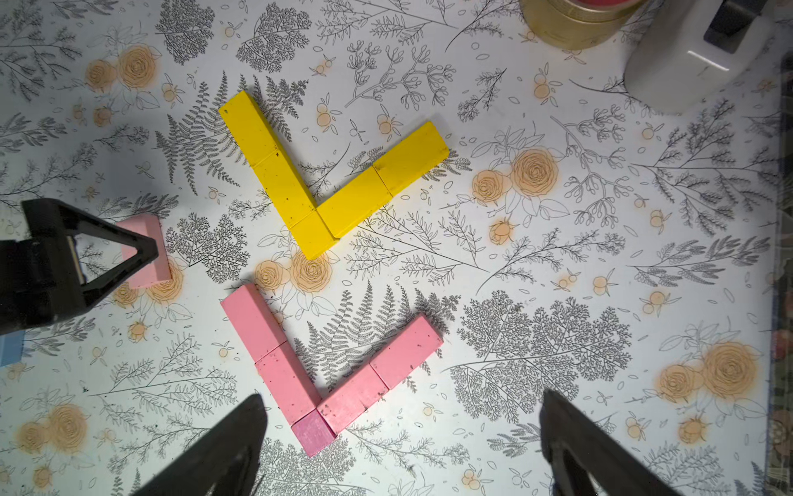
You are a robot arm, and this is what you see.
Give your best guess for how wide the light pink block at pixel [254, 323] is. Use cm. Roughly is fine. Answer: 3 centimeters
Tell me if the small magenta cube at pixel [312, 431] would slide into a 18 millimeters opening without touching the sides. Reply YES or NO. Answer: NO
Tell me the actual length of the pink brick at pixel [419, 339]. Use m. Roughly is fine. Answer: 0.06 meters
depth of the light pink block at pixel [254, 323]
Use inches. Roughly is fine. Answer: 10 inches
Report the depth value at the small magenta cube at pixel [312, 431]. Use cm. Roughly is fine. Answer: 25 centimeters
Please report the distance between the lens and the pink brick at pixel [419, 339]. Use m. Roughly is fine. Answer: 0.24 meters
